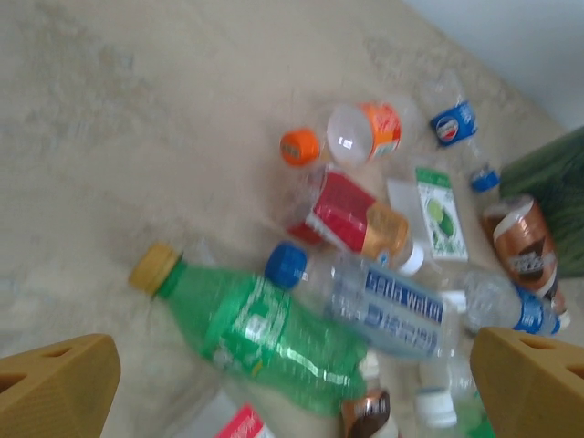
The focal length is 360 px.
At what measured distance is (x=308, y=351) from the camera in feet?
0.70

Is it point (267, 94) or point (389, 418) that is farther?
point (267, 94)

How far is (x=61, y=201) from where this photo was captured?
0.736 feet

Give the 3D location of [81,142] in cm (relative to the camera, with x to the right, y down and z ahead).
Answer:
(-14.2, -5.1, 24.2)

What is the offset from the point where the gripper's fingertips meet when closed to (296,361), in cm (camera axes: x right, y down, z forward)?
(0.4, 5.1, 11.5)

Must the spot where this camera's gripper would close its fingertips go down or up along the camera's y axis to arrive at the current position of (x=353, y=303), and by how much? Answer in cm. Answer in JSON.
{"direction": "down", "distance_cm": 2.6}

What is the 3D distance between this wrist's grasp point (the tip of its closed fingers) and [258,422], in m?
0.13

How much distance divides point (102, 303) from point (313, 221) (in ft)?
0.49

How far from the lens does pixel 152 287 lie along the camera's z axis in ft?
0.65

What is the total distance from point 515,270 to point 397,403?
0.24 m

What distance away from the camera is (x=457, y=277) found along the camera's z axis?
338 millimetres

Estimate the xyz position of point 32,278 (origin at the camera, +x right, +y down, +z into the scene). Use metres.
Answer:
(-0.148, 0.036, 0.204)

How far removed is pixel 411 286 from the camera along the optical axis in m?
0.28

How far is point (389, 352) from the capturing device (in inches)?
10.93

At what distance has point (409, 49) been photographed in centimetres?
50.6

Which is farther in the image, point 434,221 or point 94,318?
point 434,221

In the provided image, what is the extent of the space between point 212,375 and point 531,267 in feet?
1.24

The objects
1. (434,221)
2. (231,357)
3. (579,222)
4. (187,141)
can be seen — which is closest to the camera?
(231,357)

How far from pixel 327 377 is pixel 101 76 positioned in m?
0.27

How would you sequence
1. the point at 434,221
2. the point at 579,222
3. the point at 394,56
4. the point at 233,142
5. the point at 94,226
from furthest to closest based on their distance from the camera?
1. the point at 394,56
2. the point at 579,222
3. the point at 434,221
4. the point at 233,142
5. the point at 94,226

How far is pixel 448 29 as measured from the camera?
1.944 ft

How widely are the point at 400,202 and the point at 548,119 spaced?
54.9 cm

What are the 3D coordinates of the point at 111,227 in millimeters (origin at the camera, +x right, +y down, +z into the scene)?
(-117, 7, 234)

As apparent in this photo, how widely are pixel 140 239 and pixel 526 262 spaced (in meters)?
0.41

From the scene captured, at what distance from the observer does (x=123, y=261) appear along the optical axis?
0.758 ft

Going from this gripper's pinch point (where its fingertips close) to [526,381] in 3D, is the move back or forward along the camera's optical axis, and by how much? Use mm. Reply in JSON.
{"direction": "back", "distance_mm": 22}

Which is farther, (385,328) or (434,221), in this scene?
(434,221)
